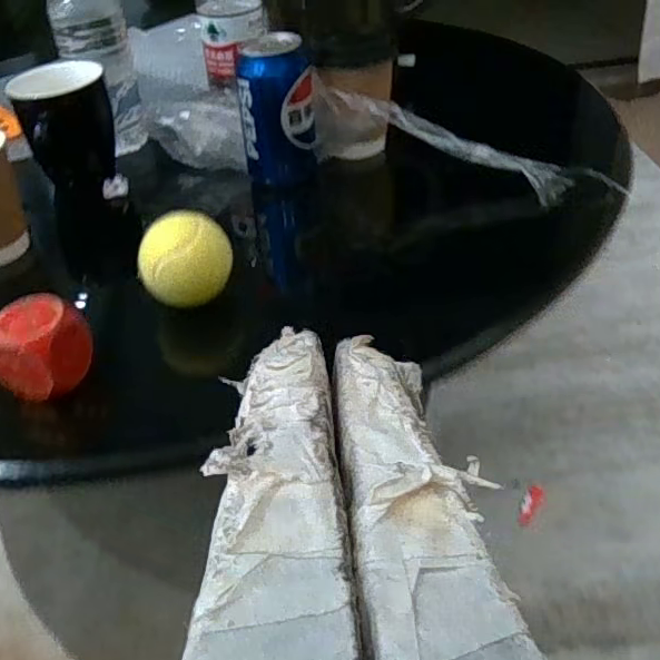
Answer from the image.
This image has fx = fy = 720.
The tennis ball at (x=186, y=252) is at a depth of 492 millimeters.
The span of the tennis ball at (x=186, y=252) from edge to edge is 66 millimeters.
